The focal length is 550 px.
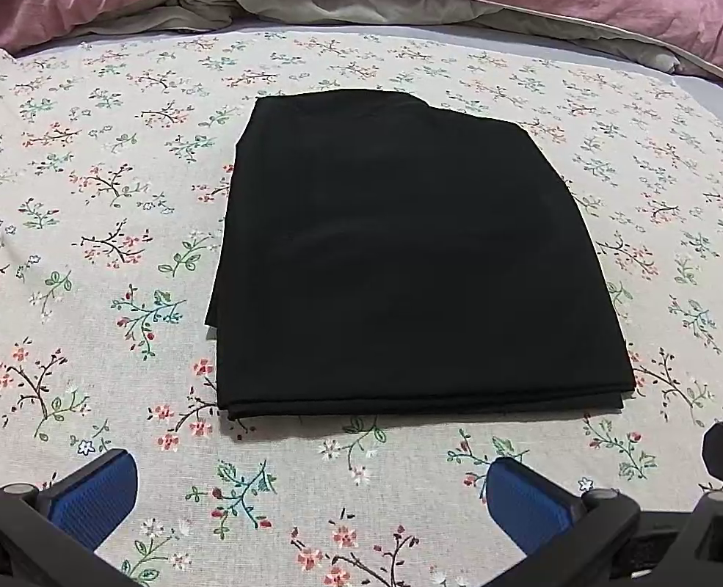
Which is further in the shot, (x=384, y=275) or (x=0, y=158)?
(x=0, y=158)

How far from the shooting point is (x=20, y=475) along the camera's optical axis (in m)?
0.21

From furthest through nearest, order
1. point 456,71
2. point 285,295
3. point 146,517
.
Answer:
point 456,71 > point 285,295 > point 146,517

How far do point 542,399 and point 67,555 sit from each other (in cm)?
23.0

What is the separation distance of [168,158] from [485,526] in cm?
34.7

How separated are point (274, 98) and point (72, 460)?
31.5 cm

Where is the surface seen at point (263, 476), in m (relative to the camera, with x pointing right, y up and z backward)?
(-0.042, -0.080, -0.223)

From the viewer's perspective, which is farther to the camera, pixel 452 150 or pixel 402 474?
pixel 452 150

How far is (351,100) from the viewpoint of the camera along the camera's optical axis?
0.42m

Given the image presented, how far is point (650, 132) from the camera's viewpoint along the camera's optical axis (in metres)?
0.51

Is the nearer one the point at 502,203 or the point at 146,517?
the point at 146,517

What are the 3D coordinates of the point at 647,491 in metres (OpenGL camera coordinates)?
(0.147, -0.097, -0.231)

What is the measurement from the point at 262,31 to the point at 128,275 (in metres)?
0.44

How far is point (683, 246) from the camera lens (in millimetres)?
371

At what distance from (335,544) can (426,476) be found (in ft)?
0.17

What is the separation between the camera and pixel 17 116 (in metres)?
0.44

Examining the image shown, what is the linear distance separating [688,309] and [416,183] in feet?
0.67

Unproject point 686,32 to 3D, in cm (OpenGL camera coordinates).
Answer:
(50.5, 40.4, -64.4)

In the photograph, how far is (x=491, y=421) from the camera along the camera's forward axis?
0.828ft

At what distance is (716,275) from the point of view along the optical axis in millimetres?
350

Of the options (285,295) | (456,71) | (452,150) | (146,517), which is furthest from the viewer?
(456,71)

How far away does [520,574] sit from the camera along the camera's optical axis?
67mm

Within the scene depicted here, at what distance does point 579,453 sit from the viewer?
244 millimetres
